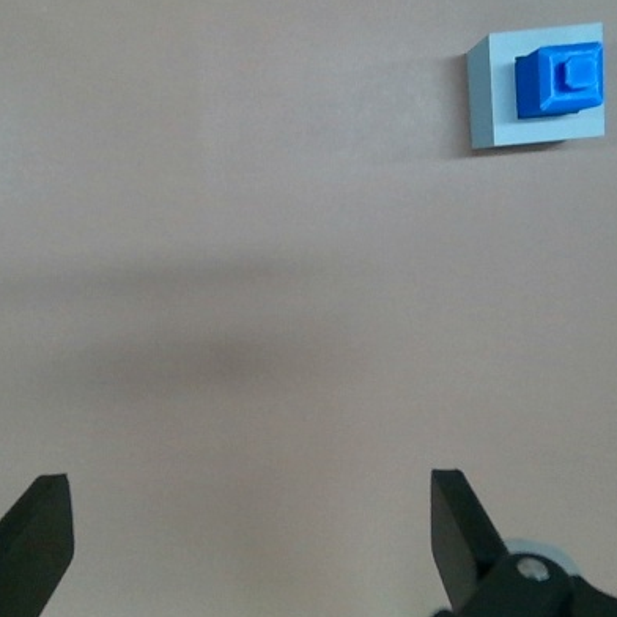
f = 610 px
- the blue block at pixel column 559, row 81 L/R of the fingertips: right
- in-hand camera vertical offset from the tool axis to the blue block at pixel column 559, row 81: 148 mm up
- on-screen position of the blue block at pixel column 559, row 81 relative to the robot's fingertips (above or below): above
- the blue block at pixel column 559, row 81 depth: 456 mm
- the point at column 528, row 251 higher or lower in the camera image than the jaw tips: higher
